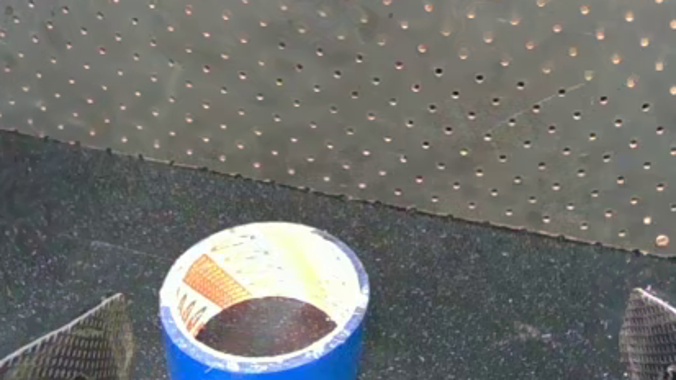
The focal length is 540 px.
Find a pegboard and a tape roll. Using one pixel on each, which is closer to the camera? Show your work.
Pegboard: pixel (575, 54), depth ~ 31.9 cm
Tape roll: pixel (267, 290), depth ~ 28.4 cm
Compare the depths: 28.4 < 31.9
Answer: tape roll
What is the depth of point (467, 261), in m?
0.338
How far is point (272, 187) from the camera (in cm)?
38.5
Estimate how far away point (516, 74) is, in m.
0.330
